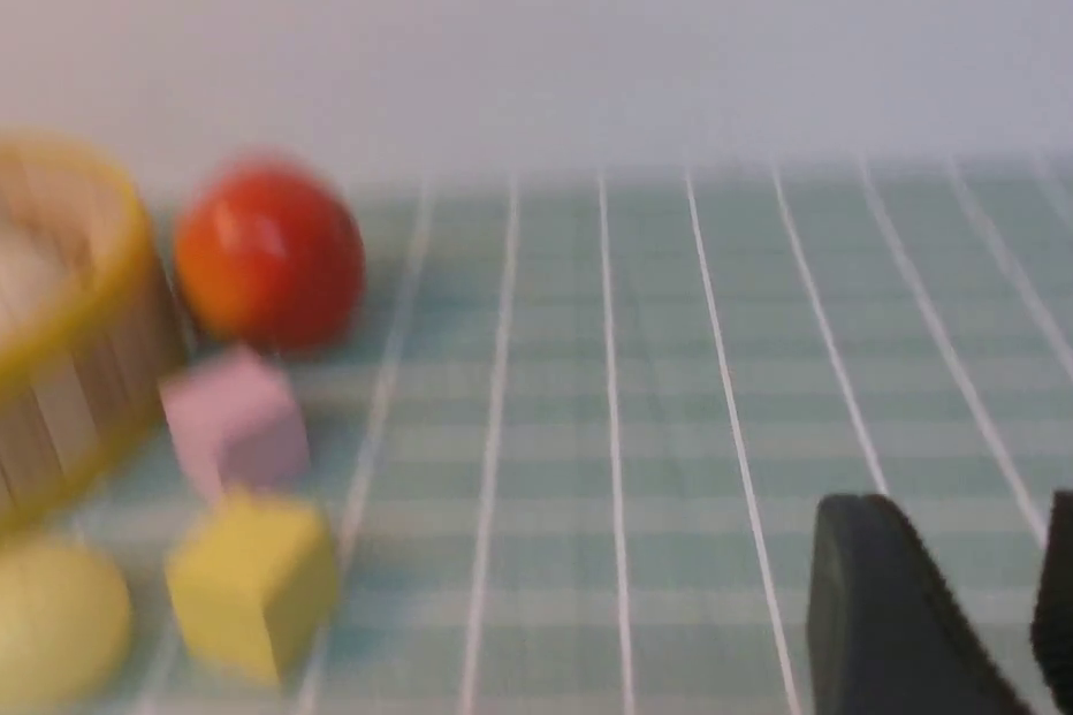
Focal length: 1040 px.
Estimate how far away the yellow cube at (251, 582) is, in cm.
32.3
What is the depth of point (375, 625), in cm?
34.1
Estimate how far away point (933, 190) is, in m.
0.573
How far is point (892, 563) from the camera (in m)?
0.092
